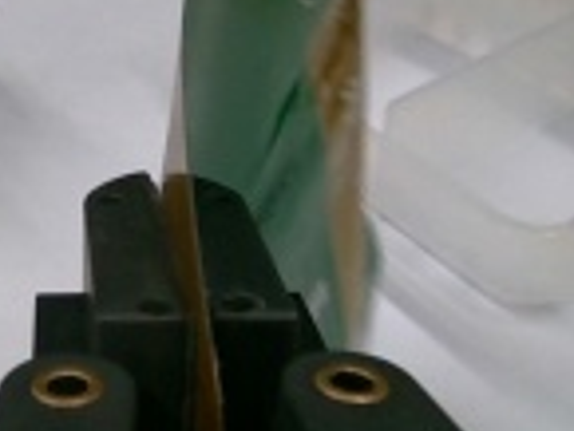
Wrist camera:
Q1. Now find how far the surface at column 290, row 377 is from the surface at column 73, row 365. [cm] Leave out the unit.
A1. 1.8

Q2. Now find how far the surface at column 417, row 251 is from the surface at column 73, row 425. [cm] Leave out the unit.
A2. 33.8

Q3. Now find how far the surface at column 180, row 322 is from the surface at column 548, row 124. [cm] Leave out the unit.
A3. 39.6

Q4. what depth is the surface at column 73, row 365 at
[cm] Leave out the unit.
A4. 7.0

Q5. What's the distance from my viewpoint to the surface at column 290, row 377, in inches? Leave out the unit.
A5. 2.8

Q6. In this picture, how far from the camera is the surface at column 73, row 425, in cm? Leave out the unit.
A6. 6.3

